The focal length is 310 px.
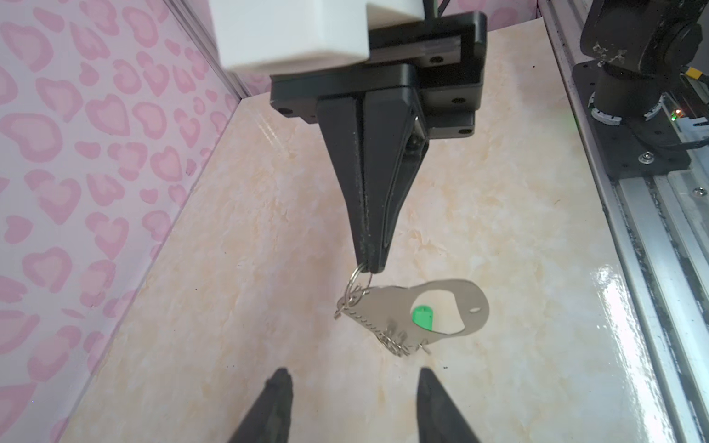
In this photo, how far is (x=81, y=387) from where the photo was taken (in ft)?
1.63

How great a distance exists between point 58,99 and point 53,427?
1.568ft

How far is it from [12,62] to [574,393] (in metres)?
0.80

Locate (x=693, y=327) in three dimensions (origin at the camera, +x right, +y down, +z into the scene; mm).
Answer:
(288, 84, 270)

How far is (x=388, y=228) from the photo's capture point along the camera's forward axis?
0.510 ft

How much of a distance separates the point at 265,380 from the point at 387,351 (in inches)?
6.15

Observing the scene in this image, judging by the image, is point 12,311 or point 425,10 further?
point 12,311

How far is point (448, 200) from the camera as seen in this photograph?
1.383 ft

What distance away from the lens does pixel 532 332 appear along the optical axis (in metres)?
0.31

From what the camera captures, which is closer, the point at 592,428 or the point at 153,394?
the point at 592,428

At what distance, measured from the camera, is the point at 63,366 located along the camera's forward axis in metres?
0.48

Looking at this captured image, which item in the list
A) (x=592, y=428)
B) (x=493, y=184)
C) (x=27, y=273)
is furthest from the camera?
(x=27, y=273)

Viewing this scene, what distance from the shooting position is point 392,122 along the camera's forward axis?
130 millimetres

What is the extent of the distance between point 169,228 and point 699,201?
0.81 m

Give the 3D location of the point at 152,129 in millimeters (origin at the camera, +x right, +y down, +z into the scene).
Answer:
(-420, -178, 628)

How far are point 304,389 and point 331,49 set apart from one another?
36.5 cm

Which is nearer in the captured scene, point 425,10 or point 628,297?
point 425,10

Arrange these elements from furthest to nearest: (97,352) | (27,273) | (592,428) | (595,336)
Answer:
1. (97,352)
2. (27,273)
3. (595,336)
4. (592,428)

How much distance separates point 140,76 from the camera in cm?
61.0

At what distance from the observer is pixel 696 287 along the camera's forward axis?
0.28 m

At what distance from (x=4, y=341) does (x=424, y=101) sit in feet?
2.05

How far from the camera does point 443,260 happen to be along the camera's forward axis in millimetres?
380

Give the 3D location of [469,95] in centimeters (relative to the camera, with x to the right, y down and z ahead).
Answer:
(5.4, -5.5, 14.4)
